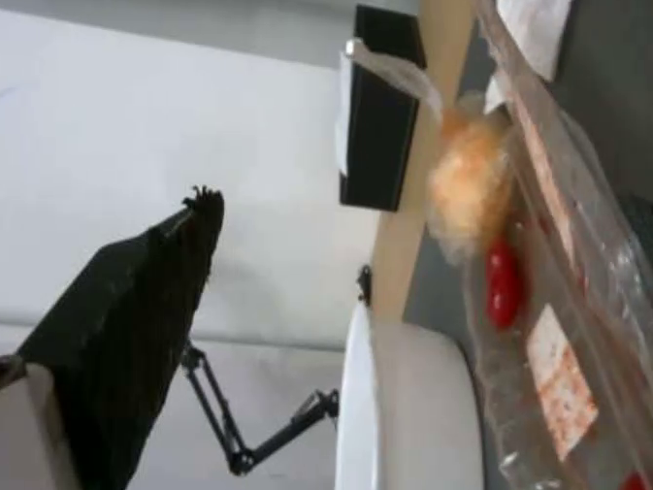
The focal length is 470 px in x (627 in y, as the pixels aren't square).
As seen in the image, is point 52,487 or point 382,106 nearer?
point 52,487

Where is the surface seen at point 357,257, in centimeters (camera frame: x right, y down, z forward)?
(7.2, 2.0, 105.6)

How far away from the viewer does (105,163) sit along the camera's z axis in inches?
36.76

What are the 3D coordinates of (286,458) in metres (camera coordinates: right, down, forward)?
(-0.096, 0.406, 1.255)

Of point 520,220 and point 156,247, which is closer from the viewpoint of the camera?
point 156,247

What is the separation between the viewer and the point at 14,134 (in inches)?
35.45

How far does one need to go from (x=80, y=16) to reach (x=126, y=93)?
111mm

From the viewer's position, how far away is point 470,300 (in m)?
0.337

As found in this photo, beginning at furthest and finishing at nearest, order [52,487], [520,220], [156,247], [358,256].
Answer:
1. [358,256]
2. [520,220]
3. [156,247]
4. [52,487]

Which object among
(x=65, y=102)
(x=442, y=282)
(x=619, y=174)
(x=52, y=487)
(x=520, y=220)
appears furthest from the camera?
(x=65, y=102)

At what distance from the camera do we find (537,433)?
254 millimetres

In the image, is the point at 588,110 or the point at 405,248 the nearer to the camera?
the point at 588,110

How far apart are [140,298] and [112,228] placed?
1000mm

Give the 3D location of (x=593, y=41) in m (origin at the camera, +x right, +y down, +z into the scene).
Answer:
(0.150, -0.086, 0.246)

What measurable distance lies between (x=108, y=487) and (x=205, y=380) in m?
1.047

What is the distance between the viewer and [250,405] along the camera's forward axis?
1215 mm

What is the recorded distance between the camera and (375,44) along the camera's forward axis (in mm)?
658

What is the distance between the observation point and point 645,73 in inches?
8.02

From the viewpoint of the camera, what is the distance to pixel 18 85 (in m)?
0.851

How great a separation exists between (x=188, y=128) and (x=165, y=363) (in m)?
0.839

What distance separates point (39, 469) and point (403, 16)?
717mm

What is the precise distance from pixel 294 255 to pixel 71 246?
45.2cm

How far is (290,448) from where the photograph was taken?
125.2 cm
